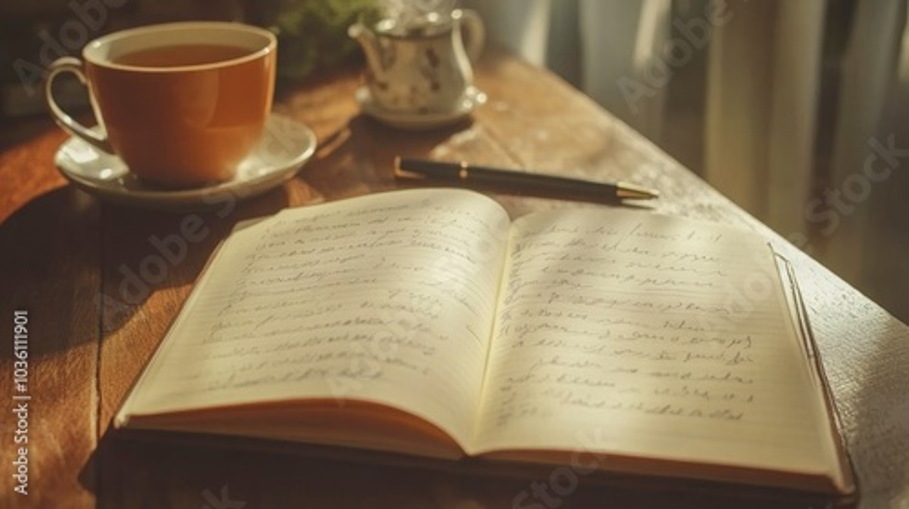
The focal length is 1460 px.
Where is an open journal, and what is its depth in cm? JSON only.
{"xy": [502, 342], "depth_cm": 63.1}
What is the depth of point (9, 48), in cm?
91.4
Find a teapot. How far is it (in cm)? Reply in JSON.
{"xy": [420, 60], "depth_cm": 90.0}
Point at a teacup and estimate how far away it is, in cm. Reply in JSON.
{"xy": [175, 97], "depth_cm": 75.3}
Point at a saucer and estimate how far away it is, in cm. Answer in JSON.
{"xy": [144, 193], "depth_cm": 75.7}
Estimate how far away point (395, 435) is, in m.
0.581
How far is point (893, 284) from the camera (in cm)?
116.1
